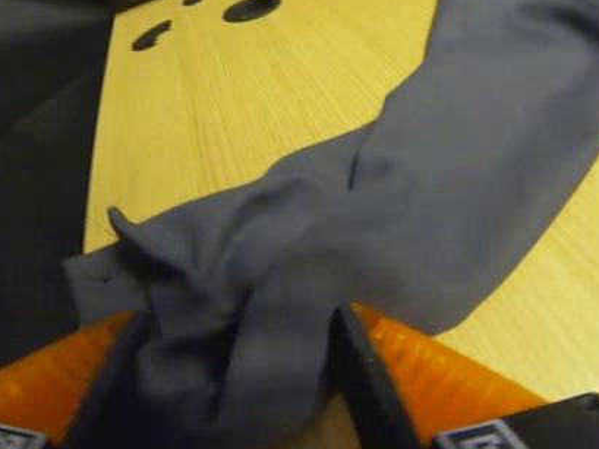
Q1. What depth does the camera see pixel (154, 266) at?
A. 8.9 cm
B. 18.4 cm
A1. B

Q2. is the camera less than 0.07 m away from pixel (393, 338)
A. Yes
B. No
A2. B

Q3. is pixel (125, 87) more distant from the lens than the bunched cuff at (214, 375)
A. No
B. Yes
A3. B

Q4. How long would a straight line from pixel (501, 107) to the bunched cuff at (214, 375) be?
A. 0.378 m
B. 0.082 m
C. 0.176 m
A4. C

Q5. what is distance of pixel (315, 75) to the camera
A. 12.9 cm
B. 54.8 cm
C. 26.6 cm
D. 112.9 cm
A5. C

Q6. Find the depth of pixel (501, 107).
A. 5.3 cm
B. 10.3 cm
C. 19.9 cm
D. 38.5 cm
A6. C

